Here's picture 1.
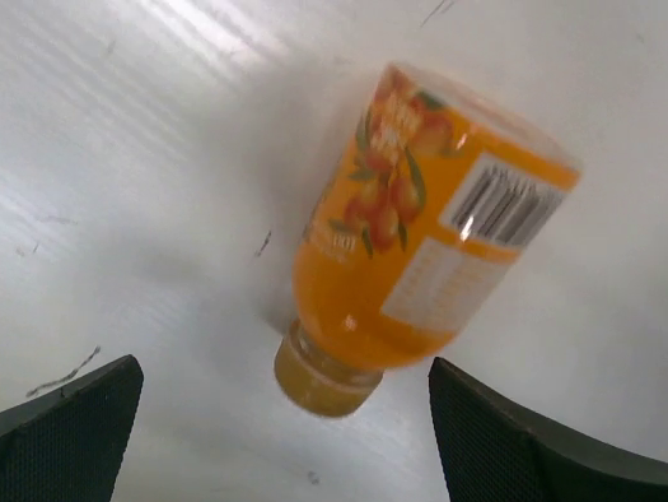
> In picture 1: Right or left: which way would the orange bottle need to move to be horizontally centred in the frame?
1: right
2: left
2
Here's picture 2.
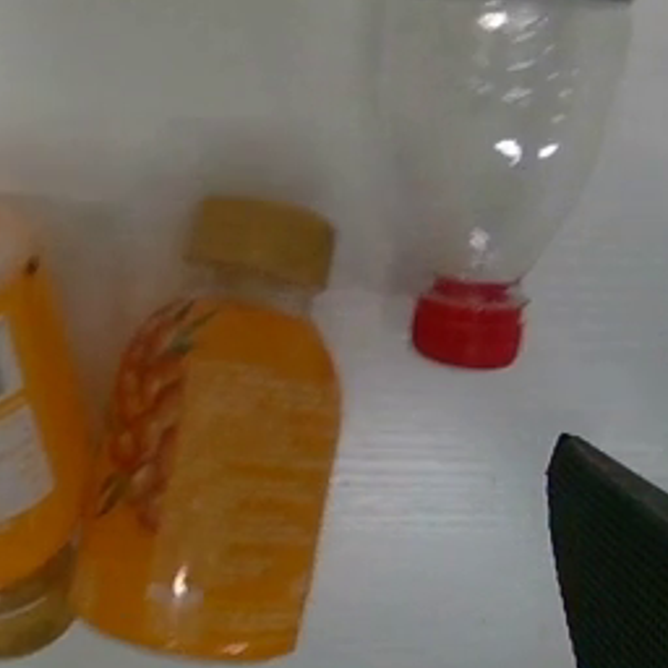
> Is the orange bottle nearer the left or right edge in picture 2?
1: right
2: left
2
